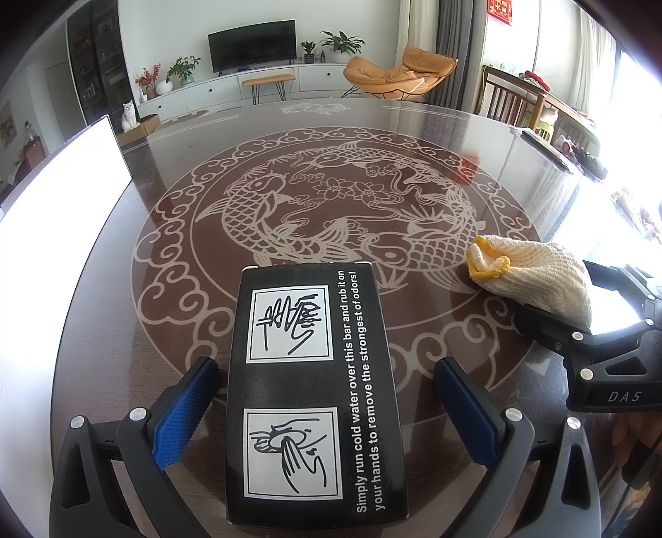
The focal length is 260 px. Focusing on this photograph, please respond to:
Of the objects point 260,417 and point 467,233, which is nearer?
point 260,417

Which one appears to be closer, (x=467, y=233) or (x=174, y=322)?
(x=174, y=322)

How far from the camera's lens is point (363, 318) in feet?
0.305

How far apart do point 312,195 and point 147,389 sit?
17.8cm

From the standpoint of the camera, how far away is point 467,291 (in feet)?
0.462

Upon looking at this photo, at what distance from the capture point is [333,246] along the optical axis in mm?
162

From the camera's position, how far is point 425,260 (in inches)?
6.10

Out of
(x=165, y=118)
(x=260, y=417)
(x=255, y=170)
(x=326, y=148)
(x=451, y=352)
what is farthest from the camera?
(x=165, y=118)

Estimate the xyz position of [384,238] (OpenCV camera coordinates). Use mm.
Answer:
(40, -33, 166)

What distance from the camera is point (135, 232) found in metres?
0.178

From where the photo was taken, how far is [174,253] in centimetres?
16.0

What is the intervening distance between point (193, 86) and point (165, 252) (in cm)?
278.3

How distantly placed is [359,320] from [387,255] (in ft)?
0.253

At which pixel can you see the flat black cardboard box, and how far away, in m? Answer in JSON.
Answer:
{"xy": [311, 394], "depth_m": 0.077}

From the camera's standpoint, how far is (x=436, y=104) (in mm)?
1891

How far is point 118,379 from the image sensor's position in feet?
0.348

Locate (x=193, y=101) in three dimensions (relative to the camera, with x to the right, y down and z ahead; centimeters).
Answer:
(-134.7, -191.2, 182.5)

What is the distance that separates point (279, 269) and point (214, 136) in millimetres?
314
